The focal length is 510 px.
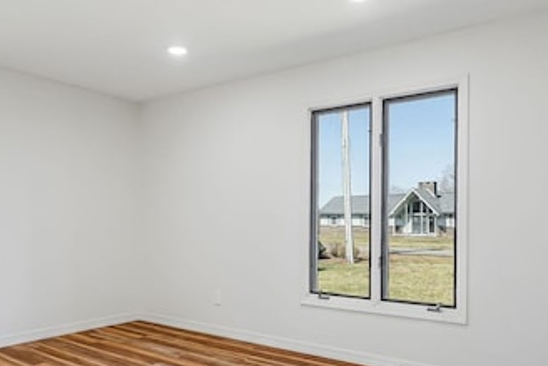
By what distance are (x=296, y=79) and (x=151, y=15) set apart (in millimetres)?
1546

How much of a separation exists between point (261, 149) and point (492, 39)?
2.10m

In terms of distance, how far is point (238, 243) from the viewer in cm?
492

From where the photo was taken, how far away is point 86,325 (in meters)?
5.09

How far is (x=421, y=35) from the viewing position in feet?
12.9

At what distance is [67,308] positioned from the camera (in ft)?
16.3

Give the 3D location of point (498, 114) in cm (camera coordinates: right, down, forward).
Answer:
(152, -45, 359)

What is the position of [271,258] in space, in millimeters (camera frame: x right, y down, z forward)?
(-32, 707, 4663)

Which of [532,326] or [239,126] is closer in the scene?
[532,326]

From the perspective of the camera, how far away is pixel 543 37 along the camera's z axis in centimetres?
346

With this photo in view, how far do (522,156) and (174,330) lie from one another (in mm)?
3635

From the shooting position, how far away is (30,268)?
15.4 feet

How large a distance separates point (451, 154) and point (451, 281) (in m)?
0.94

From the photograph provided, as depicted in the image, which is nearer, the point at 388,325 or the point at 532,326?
the point at 532,326

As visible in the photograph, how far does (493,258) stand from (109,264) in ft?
12.6

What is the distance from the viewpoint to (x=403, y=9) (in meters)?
3.44

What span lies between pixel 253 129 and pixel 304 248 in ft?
4.14

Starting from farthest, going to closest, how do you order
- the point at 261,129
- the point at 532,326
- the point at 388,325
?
the point at 261,129 > the point at 388,325 > the point at 532,326

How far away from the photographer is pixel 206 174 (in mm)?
5226

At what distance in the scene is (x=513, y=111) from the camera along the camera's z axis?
3530mm

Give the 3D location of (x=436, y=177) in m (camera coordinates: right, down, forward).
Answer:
(1.23, -0.03, 3.94)

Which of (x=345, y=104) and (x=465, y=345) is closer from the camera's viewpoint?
(x=465, y=345)

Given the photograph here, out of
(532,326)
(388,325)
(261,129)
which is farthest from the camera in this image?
(261,129)
